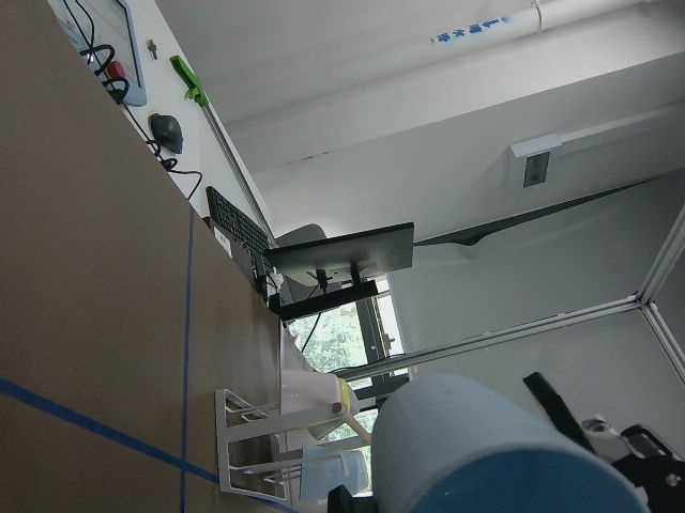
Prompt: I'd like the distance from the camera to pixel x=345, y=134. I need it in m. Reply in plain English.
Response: I'd estimate 2.42 meters.

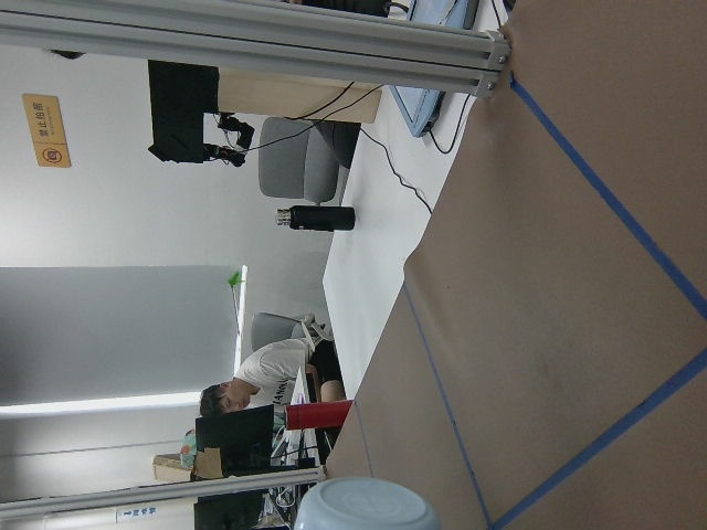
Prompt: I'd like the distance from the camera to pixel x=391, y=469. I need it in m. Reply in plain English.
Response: I'd estimate 0.95 meters.

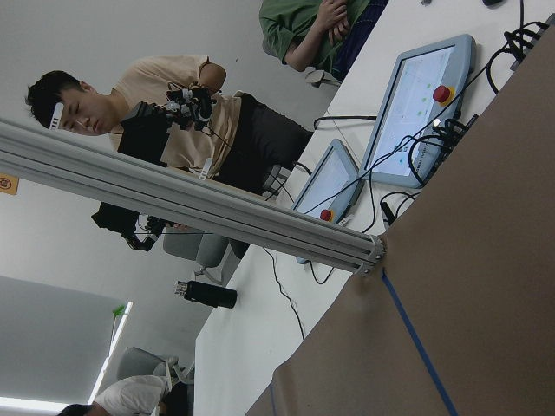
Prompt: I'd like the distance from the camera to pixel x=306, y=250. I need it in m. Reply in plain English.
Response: I'd estimate 0.61 meters.

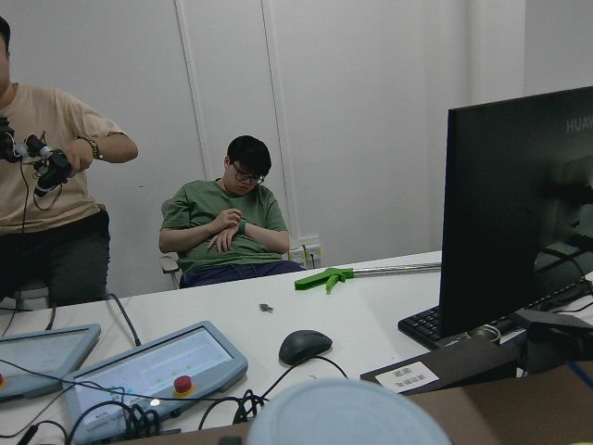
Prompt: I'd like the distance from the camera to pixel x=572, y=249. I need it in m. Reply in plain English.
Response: I'd estimate 0.69 meters.

